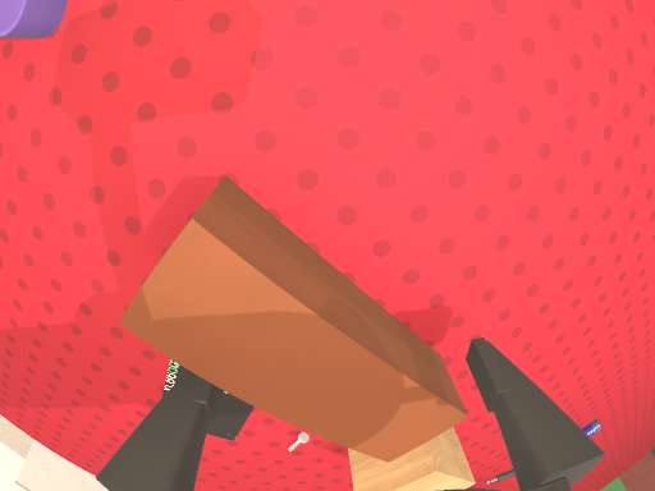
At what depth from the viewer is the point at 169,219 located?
0.123m

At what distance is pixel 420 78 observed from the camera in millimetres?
107

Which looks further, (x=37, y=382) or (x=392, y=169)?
(x=37, y=382)

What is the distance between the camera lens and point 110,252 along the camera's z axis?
0.126 meters

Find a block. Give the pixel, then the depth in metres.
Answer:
(291, 333), 0.097 metres

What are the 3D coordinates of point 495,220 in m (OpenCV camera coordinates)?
(0.075, -0.011, 0.135)

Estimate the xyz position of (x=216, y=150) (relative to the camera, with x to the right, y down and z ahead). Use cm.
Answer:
(-4.0, -3.5, 11.3)

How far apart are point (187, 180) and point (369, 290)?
89 mm

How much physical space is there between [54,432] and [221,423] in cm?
19.5

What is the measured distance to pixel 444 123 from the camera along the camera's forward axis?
11.5 centimetres

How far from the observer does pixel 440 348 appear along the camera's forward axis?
167 mm

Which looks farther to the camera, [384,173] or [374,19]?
[384,173]

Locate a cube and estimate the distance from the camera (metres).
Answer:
(415, 468), 0.145 metres

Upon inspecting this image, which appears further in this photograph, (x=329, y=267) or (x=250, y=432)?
(x=250, y=432)

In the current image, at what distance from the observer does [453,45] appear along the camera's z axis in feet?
0.331

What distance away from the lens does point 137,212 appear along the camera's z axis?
0.120m

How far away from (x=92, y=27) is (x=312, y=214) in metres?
0.118

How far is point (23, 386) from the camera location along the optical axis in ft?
0.550

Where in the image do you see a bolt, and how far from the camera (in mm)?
(302, 437), 188 mm

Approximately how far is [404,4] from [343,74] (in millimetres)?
36
